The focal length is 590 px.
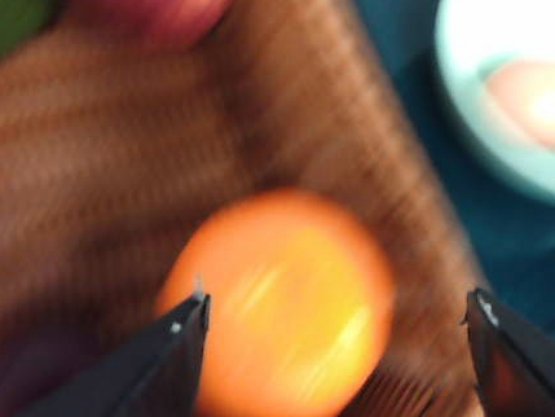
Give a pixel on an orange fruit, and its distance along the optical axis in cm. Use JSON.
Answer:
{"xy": [289, 311], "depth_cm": 18.4}

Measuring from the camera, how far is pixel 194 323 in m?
0.116

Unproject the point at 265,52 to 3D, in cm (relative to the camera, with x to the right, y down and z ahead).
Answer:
(-0.5, -6.9, 25.7)

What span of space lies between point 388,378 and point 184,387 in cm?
12.4

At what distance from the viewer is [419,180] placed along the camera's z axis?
208mm

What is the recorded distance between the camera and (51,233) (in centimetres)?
24.6

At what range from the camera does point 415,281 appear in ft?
0.679

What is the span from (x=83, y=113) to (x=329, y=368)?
154 millimetres

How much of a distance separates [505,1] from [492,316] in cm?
22.2

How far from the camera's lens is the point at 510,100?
273 millimetres

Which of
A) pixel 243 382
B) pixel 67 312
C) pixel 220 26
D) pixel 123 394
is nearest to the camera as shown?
pixel 123 394

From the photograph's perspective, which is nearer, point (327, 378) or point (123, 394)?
point (123, 394)

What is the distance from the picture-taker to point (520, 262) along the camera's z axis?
0.869 feet

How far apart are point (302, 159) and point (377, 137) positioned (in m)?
0.044

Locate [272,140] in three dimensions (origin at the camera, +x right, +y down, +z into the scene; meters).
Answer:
(-0.002, -0.030, 0.259)

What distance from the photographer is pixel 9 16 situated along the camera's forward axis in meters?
0.235

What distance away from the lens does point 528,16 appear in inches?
11.42

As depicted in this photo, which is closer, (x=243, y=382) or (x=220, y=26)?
(x=243, y=382)
